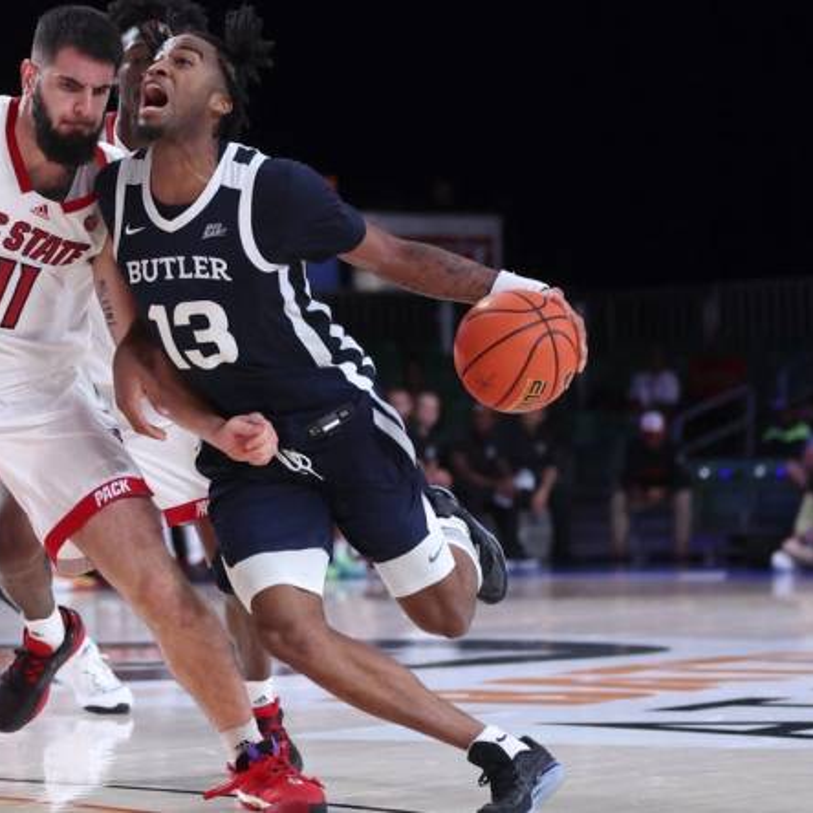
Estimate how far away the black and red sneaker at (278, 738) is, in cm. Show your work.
Edge pixels: (270, 699), (298, 770)
Physical size across the line of sight ≈ 19.1 cm
Size in the image = √((298 − 270)² + (770 − 699)²) = 76 px
Focal length ≈ 2120 px
Distance from the camera = focal length × physical size / size in the image = 2120 × 19.1 / 76 = 532.8 cm
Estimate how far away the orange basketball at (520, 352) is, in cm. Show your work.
Edge pixels: (453, 351), (587, 351)
Physical size across the line of sight ≈ 30.1 cm
Size in the image = 587 − 453 = 134 px
Distance from the camera = focal length × physical size / size in the image = 2120 × 30.1 / 134 = 476.2 cm
